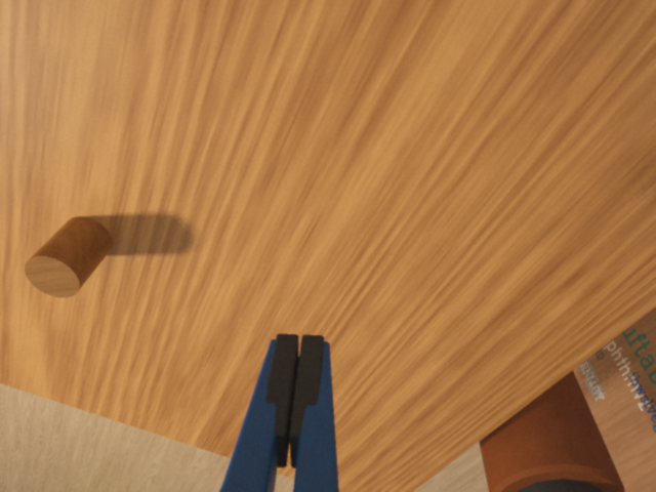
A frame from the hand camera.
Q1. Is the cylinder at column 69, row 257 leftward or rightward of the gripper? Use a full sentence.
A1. Relative to the end effector, the cylinder at column 69, row 257 falls on the left.

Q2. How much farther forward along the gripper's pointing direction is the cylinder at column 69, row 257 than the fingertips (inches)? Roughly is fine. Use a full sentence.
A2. Depth-wise, along the approach, the cylinder at column 69, row 257 lies in front of the fingers by 3 inches.

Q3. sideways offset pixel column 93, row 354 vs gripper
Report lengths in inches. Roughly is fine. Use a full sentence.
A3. Centering the tool tip on pixel column 93, row 354 calls for a sideways translation of 6 inches left.

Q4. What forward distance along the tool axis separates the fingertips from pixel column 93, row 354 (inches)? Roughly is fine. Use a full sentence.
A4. The remaining forward travel before the fingers are even with pixel column 93, row 354 is 4 inches.

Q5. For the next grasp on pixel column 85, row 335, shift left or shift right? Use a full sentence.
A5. Aligning the TCP with pixel column 85, row 335 requires a shift to the left.

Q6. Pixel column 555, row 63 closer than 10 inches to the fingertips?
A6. Yes.

